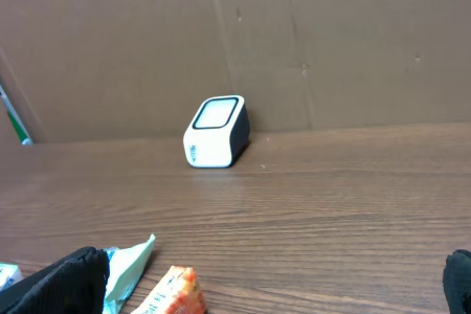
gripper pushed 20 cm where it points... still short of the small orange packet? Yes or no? no
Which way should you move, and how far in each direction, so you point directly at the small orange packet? 8.9 cm to the left, 16.1 cm down
